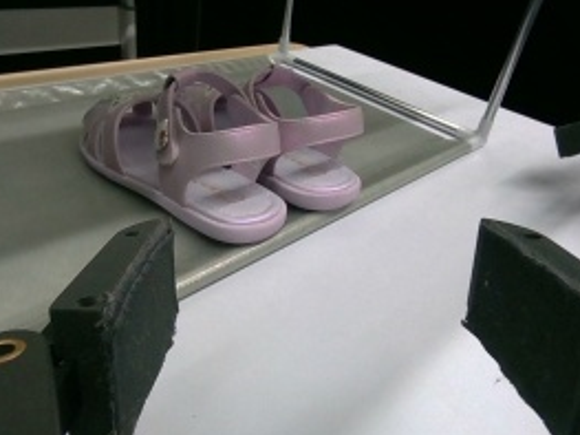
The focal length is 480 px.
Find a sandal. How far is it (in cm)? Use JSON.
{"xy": [184, 142], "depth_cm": 24.4}
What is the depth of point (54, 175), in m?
0.301
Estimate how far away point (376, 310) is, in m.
0.245
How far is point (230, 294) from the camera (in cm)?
24.0
